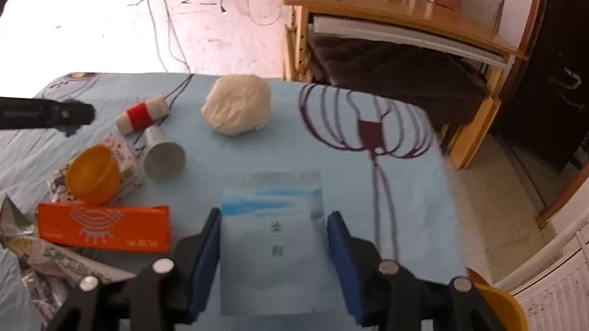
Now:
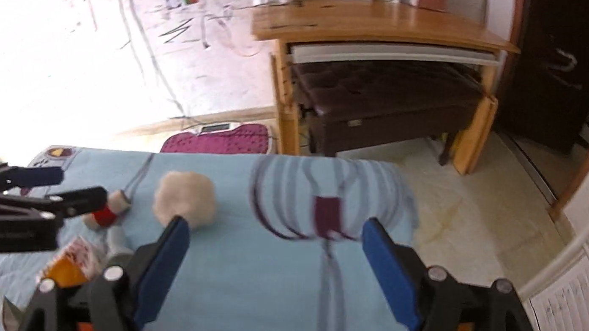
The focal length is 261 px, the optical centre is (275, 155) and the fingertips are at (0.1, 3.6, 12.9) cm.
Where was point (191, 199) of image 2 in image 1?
[249, 97]
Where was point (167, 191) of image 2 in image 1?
[222, 89]
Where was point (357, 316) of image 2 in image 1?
[408, 220]
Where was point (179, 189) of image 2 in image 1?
[237, 88]
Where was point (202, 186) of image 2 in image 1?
[261, 88]
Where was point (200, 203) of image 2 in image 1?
[258, 103]
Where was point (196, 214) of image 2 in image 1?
[252, 113]
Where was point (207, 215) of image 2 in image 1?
[262, 116]
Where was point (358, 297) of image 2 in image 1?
[406, 203]
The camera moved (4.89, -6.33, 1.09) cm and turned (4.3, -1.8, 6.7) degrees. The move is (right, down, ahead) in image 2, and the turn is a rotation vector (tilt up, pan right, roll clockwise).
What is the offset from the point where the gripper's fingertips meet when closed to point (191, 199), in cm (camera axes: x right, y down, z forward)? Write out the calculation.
Same point in image 1: (249, 97)
Lens distortion: small
Without the rotation = (249, 97) rotated by (-4.3, 1.8, -6.7) degrees = (252, 120)
Shift in y = 120 − 199 = -79 px
Pixels from centre = 120 − 155 = -35 px
Depth = (focal length × move down − pixels from centre × move ahead) / shift = (261 × (-6.33) − (-35) × 1.09) / (-79) = (-1652.13 − (-38.15)) / (-79) = -1613.98 / (-79) = 20.4 cm
Right of the camera ≈ -6.9 cm
Down from the camera ≈ 3.6 cm
Offset = (right, down, depth) − fingertips = (-6.9, 3.6, 20.4) − (0.1, 3.6, 12.9) = (-7.0, 0.0, 7.5) cm
If I closed now, would that point be between the fingertips? no
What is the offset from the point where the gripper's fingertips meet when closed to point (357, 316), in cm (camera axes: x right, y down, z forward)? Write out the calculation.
Same point in image 1: (408, 220)
Lens distortion: too large to triangulate
Depth by eye ≈ 14.7 cm
Right of the camera ≈ 5.6 cm
Down from the camera ≈ 11.0 cm
Offset = (right, down, depth) − fingertips = (5.6, 11.0, 14.7) − (0.1, 3.6, 12.9) = (5.5, 7.4, 1.8) cm
If I closed now, would that point be between the fingertips? no
